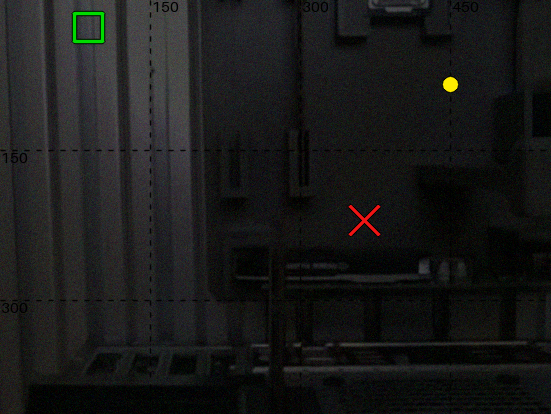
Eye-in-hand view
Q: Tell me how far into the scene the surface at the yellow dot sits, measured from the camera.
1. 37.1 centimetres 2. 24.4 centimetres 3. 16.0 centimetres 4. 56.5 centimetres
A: 1
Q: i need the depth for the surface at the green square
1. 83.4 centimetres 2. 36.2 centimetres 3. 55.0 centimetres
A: 2
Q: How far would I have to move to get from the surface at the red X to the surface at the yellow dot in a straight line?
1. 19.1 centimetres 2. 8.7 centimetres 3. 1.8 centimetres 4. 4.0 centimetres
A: 2
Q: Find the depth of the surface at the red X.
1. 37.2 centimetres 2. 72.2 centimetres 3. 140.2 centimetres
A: 1
